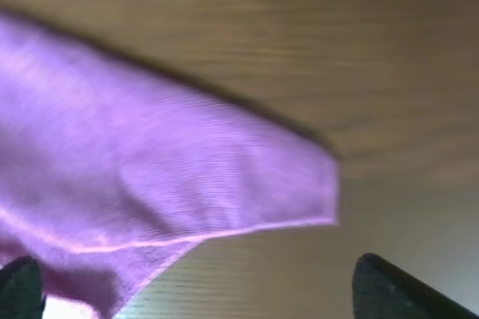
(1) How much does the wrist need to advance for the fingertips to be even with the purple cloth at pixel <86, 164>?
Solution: 17.4 cm
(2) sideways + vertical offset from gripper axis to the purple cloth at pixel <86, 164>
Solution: left 7.5 cm; down 6.0 cm
